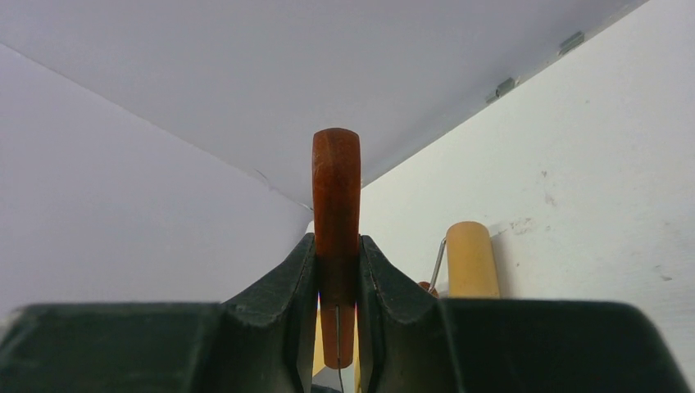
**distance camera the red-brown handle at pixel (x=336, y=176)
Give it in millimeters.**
100 mm

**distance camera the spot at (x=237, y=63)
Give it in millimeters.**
588 mm

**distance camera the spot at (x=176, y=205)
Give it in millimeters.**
761 mm

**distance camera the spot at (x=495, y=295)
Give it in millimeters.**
286 mm

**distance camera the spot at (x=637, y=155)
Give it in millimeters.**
261 mm

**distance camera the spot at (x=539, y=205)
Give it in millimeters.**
315 mm

